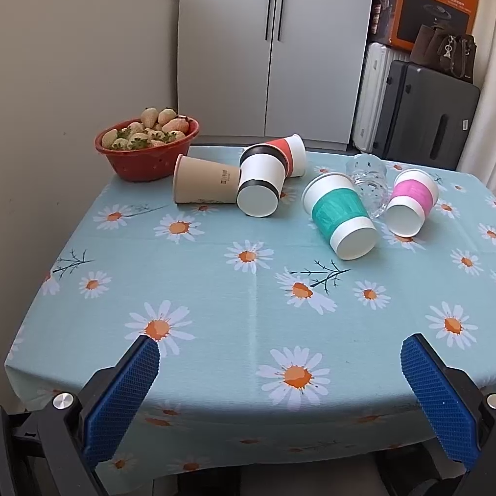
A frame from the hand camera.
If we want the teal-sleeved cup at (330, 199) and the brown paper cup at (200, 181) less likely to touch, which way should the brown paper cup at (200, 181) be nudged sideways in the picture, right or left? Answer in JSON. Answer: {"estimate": "left"}
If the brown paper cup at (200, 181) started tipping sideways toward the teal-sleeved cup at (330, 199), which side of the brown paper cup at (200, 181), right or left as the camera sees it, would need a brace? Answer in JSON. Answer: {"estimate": "right"}
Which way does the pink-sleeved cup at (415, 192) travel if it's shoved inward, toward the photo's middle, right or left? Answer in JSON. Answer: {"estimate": "left"}
